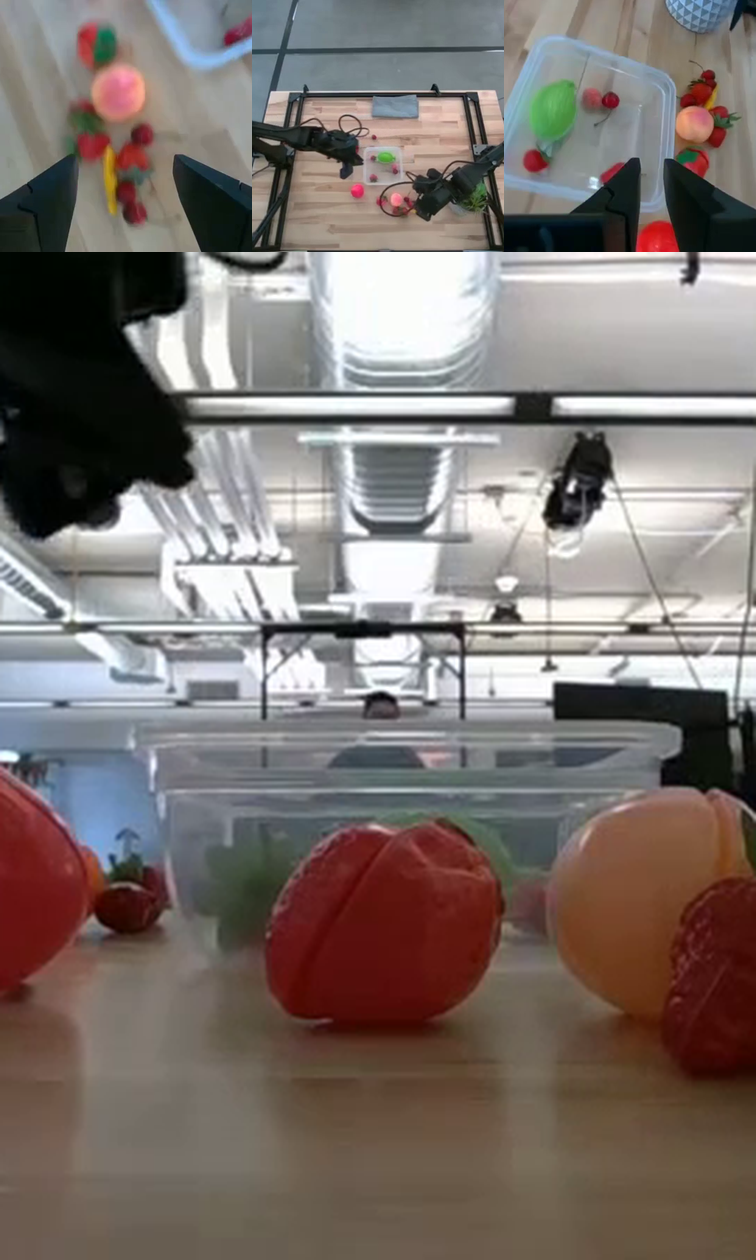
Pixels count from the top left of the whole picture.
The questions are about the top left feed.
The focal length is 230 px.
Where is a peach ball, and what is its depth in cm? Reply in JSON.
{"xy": [118, 91], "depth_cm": 20.4}
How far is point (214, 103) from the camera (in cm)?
22.7
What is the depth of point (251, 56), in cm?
22.5
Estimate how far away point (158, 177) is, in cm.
23.0
